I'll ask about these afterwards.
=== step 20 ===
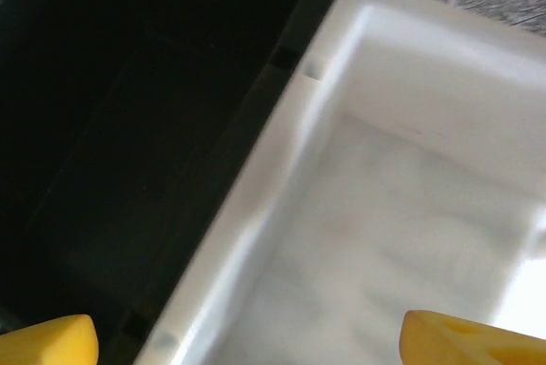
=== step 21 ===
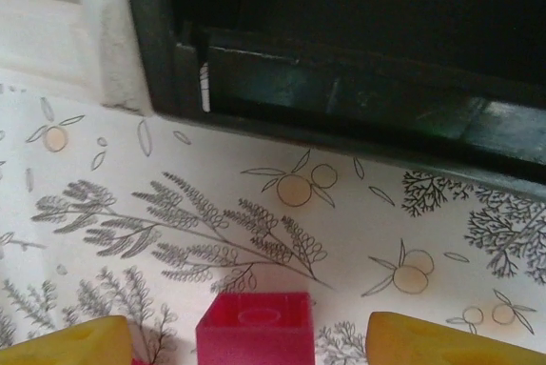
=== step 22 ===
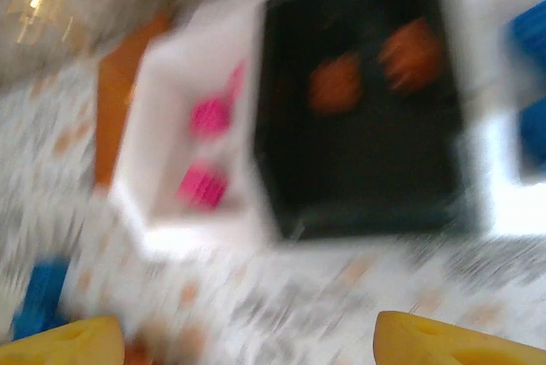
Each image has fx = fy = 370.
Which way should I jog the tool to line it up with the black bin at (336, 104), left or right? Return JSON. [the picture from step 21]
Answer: {"value": "right"}
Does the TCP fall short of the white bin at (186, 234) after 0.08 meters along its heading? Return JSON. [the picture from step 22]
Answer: {"value": true}
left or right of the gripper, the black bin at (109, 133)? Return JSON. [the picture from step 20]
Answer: {"value": "left"}
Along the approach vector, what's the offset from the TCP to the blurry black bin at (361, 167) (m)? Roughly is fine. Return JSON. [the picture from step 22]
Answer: {"value_m": 0.18}
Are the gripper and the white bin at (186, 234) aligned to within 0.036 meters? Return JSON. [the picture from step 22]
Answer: {"value": false}
